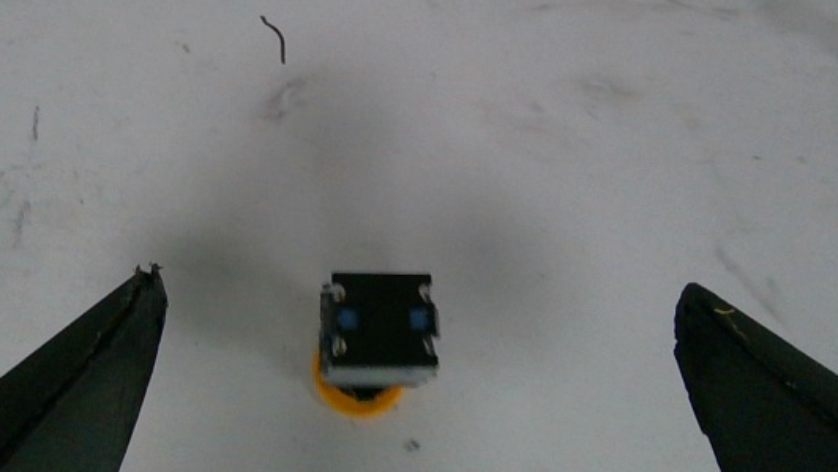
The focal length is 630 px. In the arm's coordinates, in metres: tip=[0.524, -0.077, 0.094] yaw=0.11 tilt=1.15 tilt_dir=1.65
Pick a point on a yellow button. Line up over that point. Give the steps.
Yellow button: at (381, 338)
Where the gripper would land: (332, 460)
Error right in the picture ≈ 0.008 m
Error up in the picture ≈ 0.021 m
Picture right, in the arm's axes = (cos(yaw), sin(yaw)) = (cos(0.11), sin(0.11)) = (0.994, 0.110)
Picture up, in the arm's axes = (-sin(yaw), cos(yaw)) = (-0.110, 0.994)
Move = error right · picture right + error up · picture up = 0.008 · (0.994, 0.110) + 0.021 · (-0.110, 0.994) = (0.006, 0.022) m
Goal = tip + move = (0.524, -0.077) + (0.006, 0.022) = (0.530, -0.055) m
Length of the move = √(0.006² + 0.022²) = 0.023 m
Lined up before moving (within 0.02 m)? 0.023 ≥ 0.02, so no
